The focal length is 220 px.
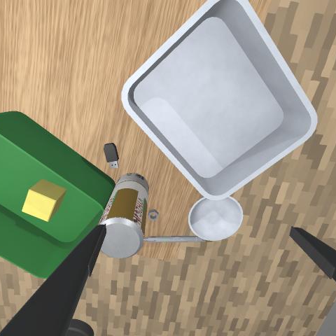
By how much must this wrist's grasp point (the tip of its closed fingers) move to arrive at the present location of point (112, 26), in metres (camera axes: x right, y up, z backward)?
(-0.088, 0.214, -0.156)

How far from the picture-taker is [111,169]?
0.342 metres

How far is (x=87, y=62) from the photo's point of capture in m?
0.288

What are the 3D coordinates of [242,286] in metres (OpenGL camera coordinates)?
(0.147, -0.235, -0.438)

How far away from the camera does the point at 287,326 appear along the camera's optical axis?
0.483 m

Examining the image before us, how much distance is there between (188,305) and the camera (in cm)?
45.1

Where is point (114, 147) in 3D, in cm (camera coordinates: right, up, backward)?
(-7.9, 3.1, -31.9)

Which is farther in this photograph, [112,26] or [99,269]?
[99,269]

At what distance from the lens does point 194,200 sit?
0.366m

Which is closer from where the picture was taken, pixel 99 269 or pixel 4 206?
pixel 4 206

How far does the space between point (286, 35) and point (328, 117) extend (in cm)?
13.3

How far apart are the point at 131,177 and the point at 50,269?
187 millimetres

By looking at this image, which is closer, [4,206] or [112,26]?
[112,26]

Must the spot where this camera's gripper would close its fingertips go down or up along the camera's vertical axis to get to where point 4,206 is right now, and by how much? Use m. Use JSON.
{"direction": "down", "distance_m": 0.030}

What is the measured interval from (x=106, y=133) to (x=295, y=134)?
0.257m

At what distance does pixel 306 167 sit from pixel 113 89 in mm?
318

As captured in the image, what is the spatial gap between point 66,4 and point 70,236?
34.7cm

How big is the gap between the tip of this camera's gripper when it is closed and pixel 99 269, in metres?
0.364

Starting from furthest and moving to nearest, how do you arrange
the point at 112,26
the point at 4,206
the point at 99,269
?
the point at 99,269 → the point at 4,206 → the point at 112,26

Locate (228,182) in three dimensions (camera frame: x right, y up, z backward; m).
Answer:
(0.084, -0.020, -0.306)

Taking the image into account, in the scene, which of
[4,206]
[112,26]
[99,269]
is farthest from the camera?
[99,269]

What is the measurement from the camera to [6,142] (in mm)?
317

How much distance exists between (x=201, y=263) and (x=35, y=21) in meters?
0.455

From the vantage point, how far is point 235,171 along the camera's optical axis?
1.032 ft

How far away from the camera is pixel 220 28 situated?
27.9 cm

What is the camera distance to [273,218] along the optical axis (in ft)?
1.262
